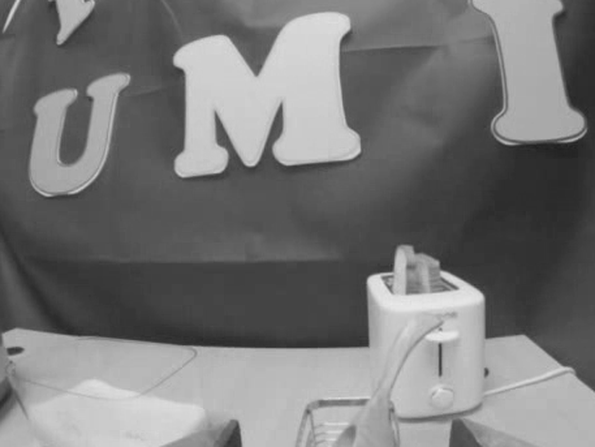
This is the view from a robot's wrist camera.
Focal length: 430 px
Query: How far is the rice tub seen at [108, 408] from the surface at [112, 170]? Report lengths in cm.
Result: Approximately 62.1 cm.
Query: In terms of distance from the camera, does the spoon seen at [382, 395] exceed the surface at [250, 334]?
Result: No.
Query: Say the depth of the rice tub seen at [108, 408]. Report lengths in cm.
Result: That's 32.9 cm.
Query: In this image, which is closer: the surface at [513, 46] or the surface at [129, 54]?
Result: The surface at [513, 46], it seems.
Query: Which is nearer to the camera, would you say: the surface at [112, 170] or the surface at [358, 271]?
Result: The closer one is the surface at [358, 271].
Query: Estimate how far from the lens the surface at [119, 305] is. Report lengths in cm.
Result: About 84.5 cm from the camera.
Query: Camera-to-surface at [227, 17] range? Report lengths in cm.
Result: Close to 75.0 cm.
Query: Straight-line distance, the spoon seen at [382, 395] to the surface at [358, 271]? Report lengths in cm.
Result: Best guess: 37.4 cm.
